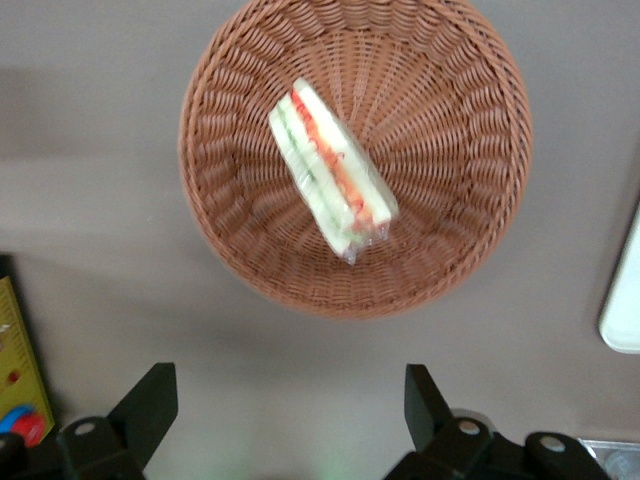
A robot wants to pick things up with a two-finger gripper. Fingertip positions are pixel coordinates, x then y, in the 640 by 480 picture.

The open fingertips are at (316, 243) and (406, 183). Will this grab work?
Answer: Yes

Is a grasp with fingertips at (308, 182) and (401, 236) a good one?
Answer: No

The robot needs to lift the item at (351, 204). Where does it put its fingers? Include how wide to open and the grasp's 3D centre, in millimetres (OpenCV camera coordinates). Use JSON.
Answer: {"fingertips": [[312, 233], [378, 159]], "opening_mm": 75, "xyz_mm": [16, -35, 288]}

